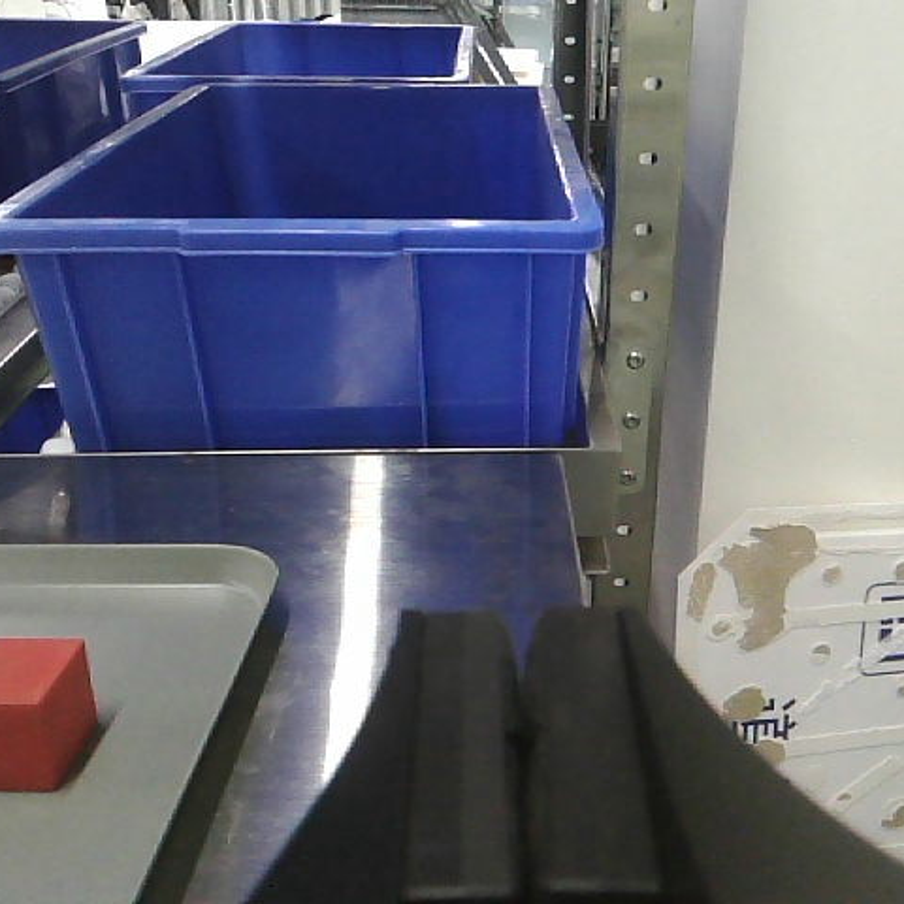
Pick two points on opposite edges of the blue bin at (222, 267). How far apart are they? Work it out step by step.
Physical size ~ 31.6 cm
Edges: (21, 269), (585, 265)
Size in pixels = sqrt((585 - 21)**2 + (269 - 265)**2) = 564 px
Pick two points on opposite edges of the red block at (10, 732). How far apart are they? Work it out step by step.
Physical size ~ 4.7 cm
Edges: (10, 639), (10, 790)
Size in pixels = 790 - 639 = 151 px
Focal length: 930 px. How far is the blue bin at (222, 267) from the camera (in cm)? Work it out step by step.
Depth = focal length * physical size / size in pixels = 930 * 31.6 / 564 = 52.1 cm
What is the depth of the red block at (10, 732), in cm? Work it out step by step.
Depth = focal length * physical size / size in pixels = 930 * 4.7 / 151 = 28.9 cm
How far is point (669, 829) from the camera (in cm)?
7.3
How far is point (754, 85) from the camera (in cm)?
71.3
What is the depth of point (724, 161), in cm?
74.3
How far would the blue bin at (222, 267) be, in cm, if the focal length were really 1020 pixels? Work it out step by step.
Depth = focal length * physical size / size in pixels = 1020 * 31.6 / 564 = 57.1 cm
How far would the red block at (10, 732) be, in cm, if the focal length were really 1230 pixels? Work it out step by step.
Depth = focal length * physical size / size in pixels = 1230 * 4.7 / 151 = 38.3 cm
